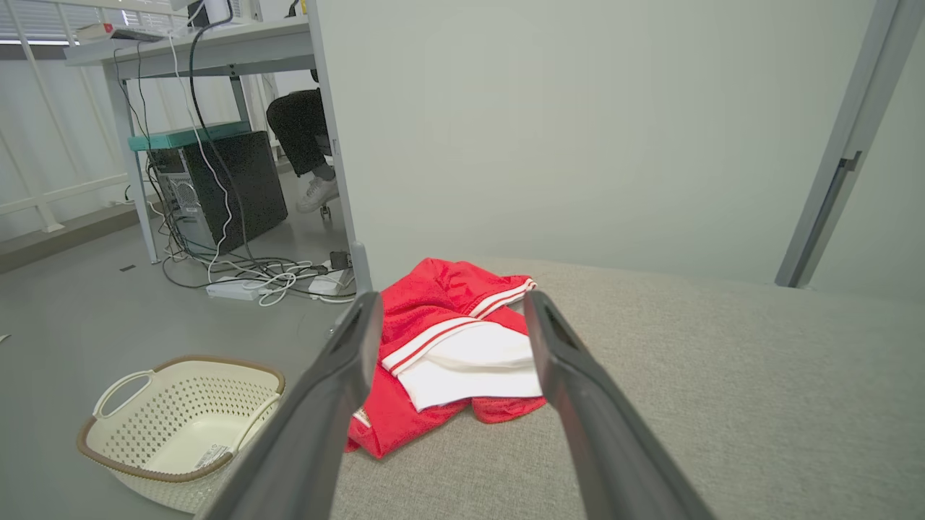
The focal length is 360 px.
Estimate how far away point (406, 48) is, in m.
0.70
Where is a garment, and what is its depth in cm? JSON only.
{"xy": [297, 109], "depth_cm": 152.6}
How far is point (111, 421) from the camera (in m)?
0.58
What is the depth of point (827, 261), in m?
0.65
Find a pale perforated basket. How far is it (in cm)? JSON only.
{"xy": [168, 441], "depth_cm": 67.4}
